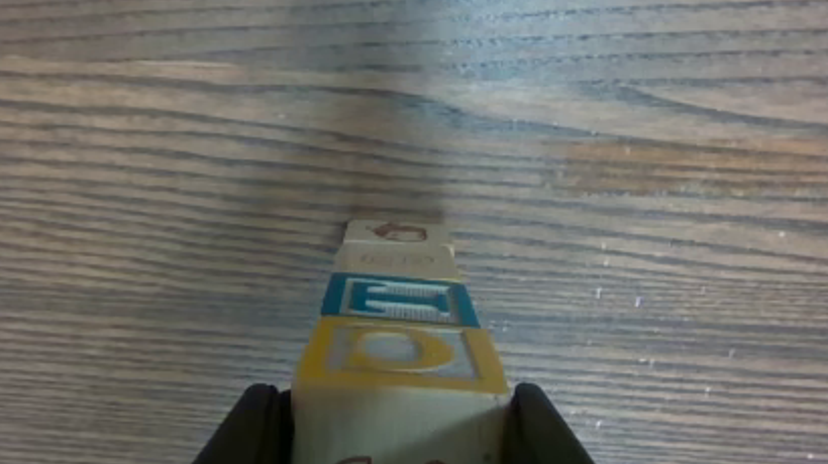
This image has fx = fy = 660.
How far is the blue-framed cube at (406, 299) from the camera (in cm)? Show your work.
Real size ≈ 2.8 cm
Edge pixels: (327, 292), (471, 305)
Apparent size = √((471 - 327)² + (305 - 292)²) = 145 px
Distance from the camera = focal length × real size / apparent size = 660 × 2.8 / 145 = 12.7 cm
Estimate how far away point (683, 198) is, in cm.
20.3
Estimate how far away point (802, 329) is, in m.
0.208
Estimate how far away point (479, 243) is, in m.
0.206
